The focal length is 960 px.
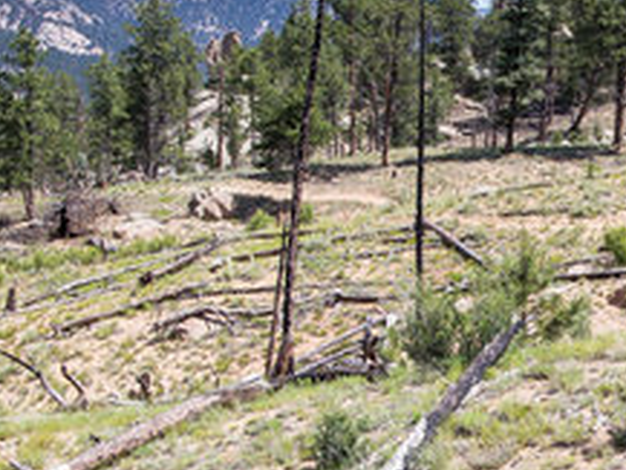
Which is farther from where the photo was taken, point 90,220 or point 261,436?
point 90,220

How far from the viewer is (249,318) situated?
3120 centimetres

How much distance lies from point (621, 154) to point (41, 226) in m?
30.6

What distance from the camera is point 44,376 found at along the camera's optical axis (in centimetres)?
2954

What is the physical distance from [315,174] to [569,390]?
41.1m

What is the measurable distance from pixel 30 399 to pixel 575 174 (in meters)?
26.0

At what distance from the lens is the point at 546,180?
1698 inches

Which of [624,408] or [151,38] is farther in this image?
[151,38]

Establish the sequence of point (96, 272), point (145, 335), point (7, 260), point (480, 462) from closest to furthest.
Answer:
point (480, 462) < point (145, 335) < point (96, 272) < point (7, 260)

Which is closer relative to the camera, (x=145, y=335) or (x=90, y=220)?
(x=145, y=335)

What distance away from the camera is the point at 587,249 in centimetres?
2930

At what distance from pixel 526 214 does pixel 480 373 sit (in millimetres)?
20372

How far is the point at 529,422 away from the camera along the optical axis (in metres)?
14.4

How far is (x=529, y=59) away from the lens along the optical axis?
54.7 meters

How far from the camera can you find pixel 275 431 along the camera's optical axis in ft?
59.0

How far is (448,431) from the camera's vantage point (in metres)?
14.8

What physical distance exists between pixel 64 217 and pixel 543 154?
24.7 meters

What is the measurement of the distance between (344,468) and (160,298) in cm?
2009

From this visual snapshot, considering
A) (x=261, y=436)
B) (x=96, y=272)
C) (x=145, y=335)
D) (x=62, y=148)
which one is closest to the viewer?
(x=261, y=436)

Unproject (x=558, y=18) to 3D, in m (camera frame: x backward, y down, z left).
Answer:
(-57.20, -13.22, -14.75)

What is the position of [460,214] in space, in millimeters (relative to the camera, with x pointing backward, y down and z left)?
(-38700, -825, -5945)

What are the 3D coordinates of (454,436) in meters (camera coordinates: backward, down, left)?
(-14.57, 3.05, -2.15)

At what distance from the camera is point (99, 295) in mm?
37616
